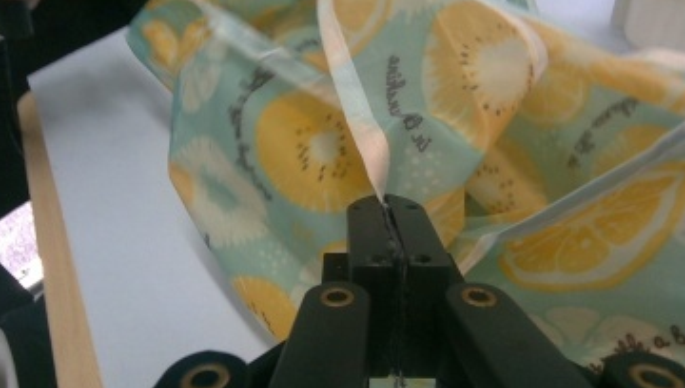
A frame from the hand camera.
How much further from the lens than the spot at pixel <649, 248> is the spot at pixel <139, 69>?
0.257 m
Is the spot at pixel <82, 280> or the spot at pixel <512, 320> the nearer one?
the spot at pixel <512, 320>
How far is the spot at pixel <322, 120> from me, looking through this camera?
0.139 m
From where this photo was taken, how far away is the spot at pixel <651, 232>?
0.117 m
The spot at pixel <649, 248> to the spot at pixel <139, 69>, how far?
0.393 m
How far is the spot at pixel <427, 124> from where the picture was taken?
0.125 m
